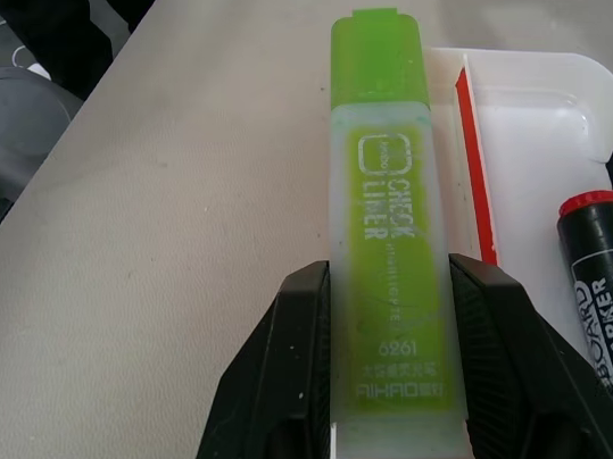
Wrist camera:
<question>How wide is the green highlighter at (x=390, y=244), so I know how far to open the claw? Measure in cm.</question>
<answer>2.3 centimeters</answer>
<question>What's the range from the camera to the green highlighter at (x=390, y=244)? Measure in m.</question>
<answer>0.088 meters</answer>
